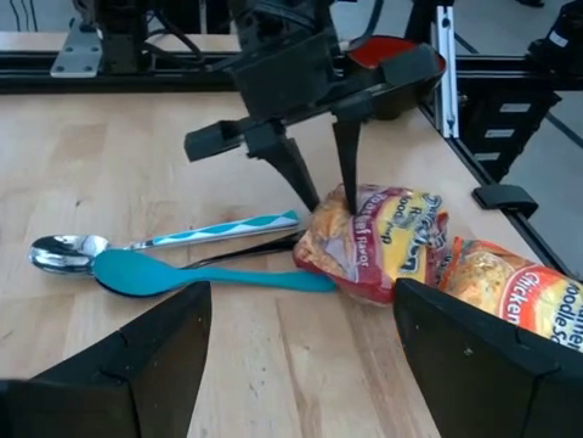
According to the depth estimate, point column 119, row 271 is 260 mm from the camera.
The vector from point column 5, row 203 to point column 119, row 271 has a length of 138 mm.
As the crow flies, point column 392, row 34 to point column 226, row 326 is 454 mm.
